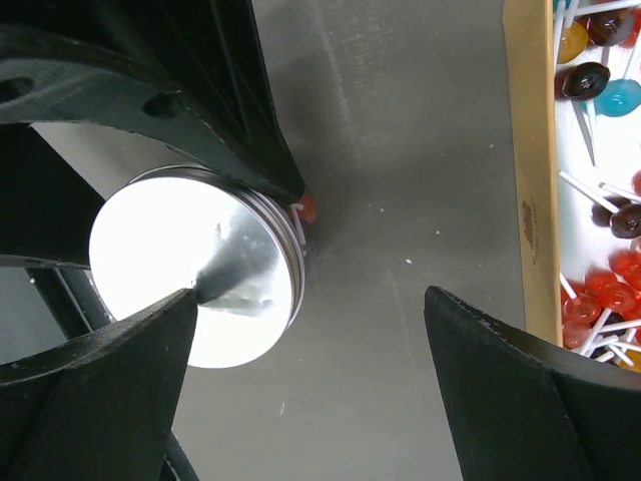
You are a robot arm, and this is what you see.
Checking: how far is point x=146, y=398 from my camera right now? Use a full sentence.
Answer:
The distance between the camera and point x=146, y=398 comes out to 103 millimeters.
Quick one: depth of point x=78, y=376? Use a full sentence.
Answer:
The range from the camera to point x=78, y=376 is 74 millimeters.
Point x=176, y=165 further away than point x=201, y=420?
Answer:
no
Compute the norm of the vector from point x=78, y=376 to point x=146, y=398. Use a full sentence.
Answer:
A string stretched from point x=78, y=376 to point x=146, y=398 would measure 34 millimeters.
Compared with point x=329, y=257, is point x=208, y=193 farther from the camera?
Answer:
no
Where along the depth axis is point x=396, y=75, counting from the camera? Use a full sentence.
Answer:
From where the picture was taken, point x=396, y=75 is about 170 millimeters away.
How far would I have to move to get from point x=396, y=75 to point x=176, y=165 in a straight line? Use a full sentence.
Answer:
distance from point x=396, y=75 to point x=176, y=165 is roughly 100 millimeters
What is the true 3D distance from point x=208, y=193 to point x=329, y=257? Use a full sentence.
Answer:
Between point x=208, y=193 and point x=329, y=257, the distance is 90 millimeters.
